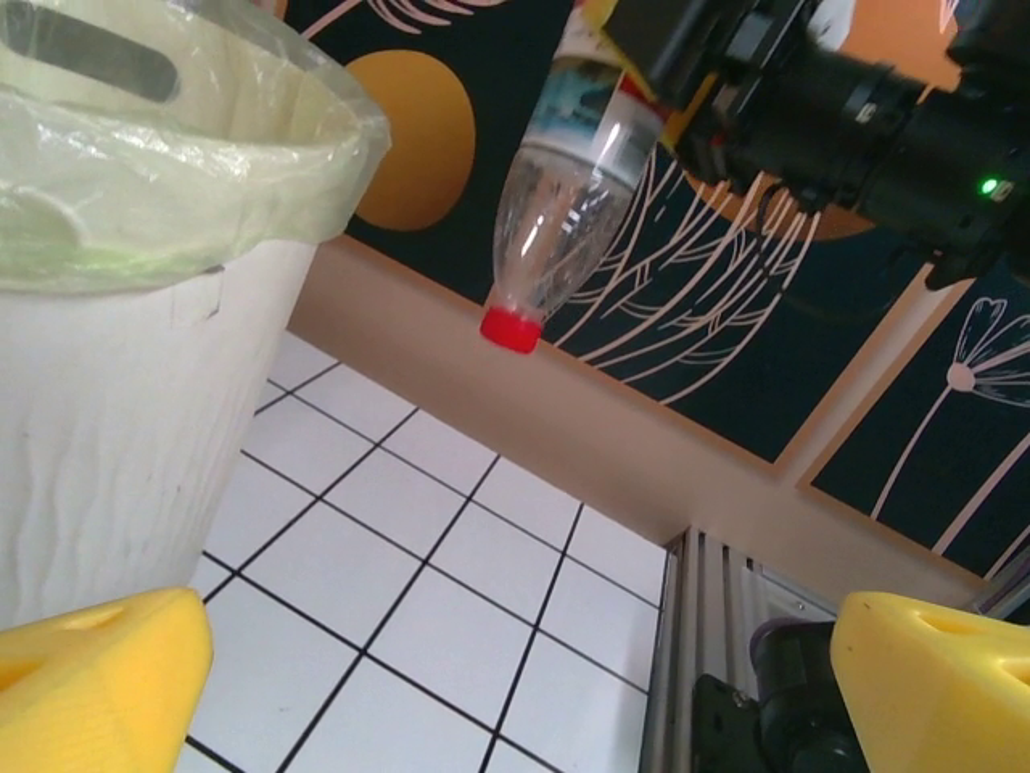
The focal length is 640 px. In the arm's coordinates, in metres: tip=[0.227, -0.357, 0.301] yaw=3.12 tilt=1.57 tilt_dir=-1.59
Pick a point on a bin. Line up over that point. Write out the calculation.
Bin: pixel (187, 145)
Spot straight below the gripper: below the picture
Error right in the picture ~ -0.111 m
Error up in the picture ~ 0.127 m
Picture right, in the arm's axes = (cos(yaw), sin(yaw)) = (cos(3.12), sin(3.12)) = (-1.000, 0.022)
Picture up, in the arm's axes = (-sin(yaw), cos(yaw)) = (-0.022, -1.000)
Move = error right * picture right + error up * picture up = -0.111 * (-1.000, 0.022) + 0.127 * (-0.022, -1.000) = (0.108, -0.129) m
Goal = tip + move = (0.227, -0.357) + (0.108, -0.129) = (0.335, -0.486) m
Length of the move = sqrt(0.108**2 + (-0.129)**2) = 0.168 m
Already lined up (within 0.02 m)? 0.168 >= 0.02, so no
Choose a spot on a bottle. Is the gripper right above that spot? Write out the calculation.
Bottle: pixel (596, 128)
Spot straight below the gripper: below the picture
Error right in the picture ~ 0.011 m
Error up in the picture ~ 0.237 m
Picture right, in the arm's axes = (cos(yaw), sin(yaw)) = (cos(3.12), sin(3.12)) = (-1.000, 0.022)
Picture up, in the arm's axes = (-sin(yaw), cos(yaw)) = (-0.022, -1.000)
Move = error right * picture right + error up * picture up = 0.011 * (-1.000, 0.022) + 0.237 * (-0.022, -1.000) = (-0.016, -0.237) m
Goal = tip + move = (0.227, -0.357) + (-0.016, -0.237) = (0.211, -0.594) m
Length of the move = sqrt((-0.016)**2 + (-0.237)**2) = 0.238 m
Lined up (within 0.02 m)? 0.238 >= 0.02, so no
